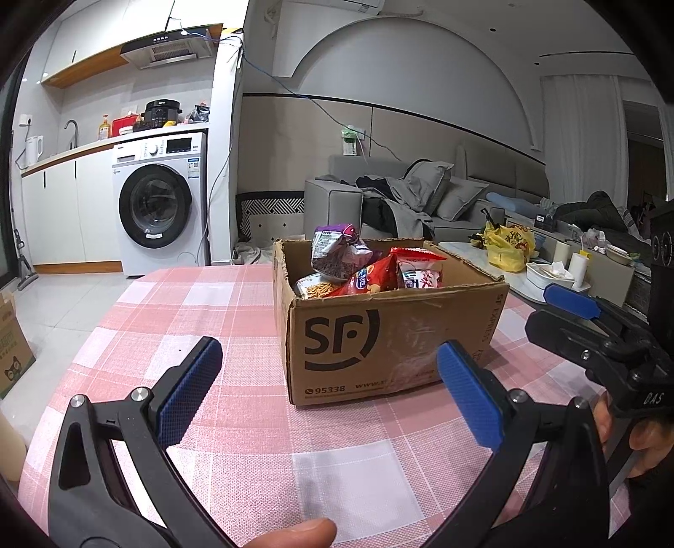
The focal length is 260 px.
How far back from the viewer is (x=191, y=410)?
0.238ft

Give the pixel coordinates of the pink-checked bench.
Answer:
(236, 304)

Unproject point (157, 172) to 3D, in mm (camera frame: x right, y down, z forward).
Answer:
(-1172, -639, 1378)

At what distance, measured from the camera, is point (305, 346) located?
195mm

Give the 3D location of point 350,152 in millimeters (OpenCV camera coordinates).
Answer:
(170, -1045, 2196)

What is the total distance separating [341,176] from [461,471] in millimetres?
2301

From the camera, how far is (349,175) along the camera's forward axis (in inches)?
88.03

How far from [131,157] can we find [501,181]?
3974mm

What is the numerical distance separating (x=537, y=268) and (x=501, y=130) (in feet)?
9.266

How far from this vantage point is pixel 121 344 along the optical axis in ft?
0.784

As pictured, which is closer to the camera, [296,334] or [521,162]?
[296,334]

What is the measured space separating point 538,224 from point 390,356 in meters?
1.950

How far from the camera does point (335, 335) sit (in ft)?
0.660

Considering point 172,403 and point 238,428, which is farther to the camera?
point 238,428

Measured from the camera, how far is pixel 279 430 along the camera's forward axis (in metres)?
0.182

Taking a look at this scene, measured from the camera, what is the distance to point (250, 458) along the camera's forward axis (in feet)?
0.496

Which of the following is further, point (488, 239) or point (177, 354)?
point (488, 239)

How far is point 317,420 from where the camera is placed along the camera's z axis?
7.75 inches
